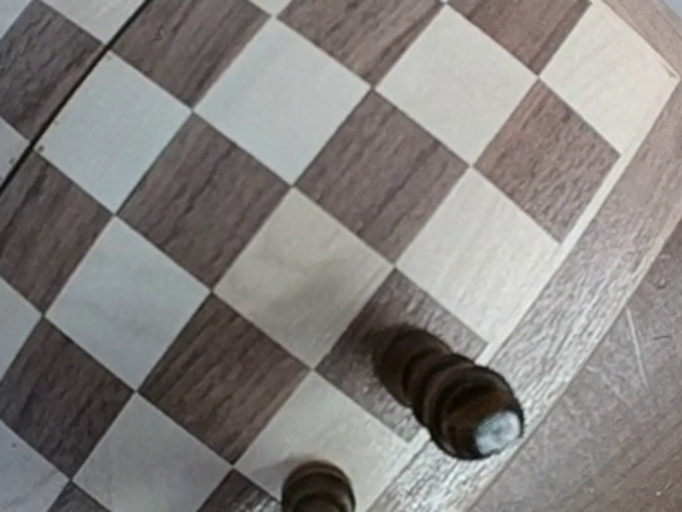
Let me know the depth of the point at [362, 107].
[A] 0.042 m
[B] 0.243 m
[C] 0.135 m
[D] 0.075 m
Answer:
[C]
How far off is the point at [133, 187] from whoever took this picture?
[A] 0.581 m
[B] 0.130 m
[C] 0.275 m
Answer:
[B]
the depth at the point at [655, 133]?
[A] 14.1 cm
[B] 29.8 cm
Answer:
[A]
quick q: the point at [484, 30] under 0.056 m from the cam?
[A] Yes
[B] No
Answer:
[B]
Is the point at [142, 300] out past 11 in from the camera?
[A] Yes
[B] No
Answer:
[B]
